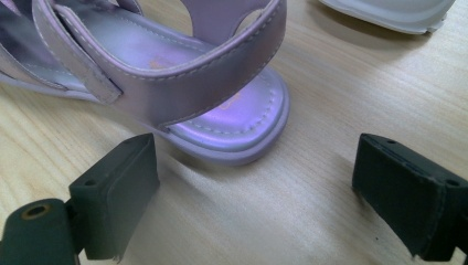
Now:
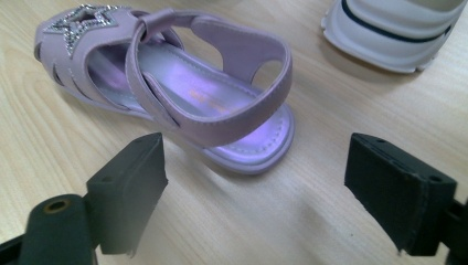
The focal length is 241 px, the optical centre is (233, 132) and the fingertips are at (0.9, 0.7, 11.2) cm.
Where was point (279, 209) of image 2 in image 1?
[276, 210]
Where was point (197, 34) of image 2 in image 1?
out of view
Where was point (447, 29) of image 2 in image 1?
out of view
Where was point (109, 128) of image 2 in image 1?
[43, 117]
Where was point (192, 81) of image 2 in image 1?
[153, 50]
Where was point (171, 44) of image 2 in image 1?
[127, 10]
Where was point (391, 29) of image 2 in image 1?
out of view
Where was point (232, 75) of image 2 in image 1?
[206, 41]
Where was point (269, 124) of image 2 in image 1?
[256, 96]
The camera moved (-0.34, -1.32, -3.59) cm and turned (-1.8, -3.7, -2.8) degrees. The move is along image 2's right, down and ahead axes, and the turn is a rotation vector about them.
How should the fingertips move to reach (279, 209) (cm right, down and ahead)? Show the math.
In image 1: (276, 210)
Lens distortion: small
Corrected for the turn = (276, 210) rotated by (1.8, 3.7, 2.8) degrees = (288, 205)
Shift in x = 288 - 279 = 9 px, too small to triangulate
Estimated depth ≈ 13.1 cm
Right of the camera = (x - centre x) * depth / focal length = (279 - 233) * 13.1 / 241 = 2.5 cm
Down from the camera = (y - centre y) * depth / focal length = (209 - 132) * 13.1 / 241 = 4.2 cm
Offset = (right, down, depth) - fingertips = (2.5, 4.2, 13.1) - (0.9, 0.7, 11.2) = (1.6, 3.5, 1.9) cm
Would the fingertips close on that exact spot? no
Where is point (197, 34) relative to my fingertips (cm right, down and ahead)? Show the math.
In image 1: out of view, so can't triangulate
Estimated depth ≈ 14.0 cm
Right of the camera = (x - centre x) * depth / focal length = (197 - 233) * 14.0 / 241 = -2.1 cm
Down from the camera = (y - centre y) * depth / focal length = (34 - 132) * 14.0 / 241 = -5.7 cm
Offset = (right, down, depth) - fingertips = (-2.1, -5.7, 14.0) - (0.9, 0.7, 11.2) = (-3.0, -6.4, 2.8) cm
Would the fingertips close on that exact spot? no
